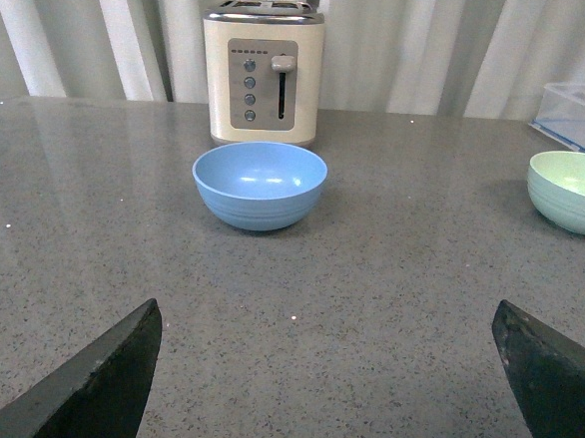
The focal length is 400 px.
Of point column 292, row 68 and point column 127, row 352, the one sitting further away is point column 292, row 68.
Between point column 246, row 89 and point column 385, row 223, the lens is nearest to point column 385, row 223.
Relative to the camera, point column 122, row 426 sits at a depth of 8.0 cm.
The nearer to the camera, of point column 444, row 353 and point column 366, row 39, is point column 444, row 353.
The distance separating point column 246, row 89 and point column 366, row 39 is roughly 32.2 cm.
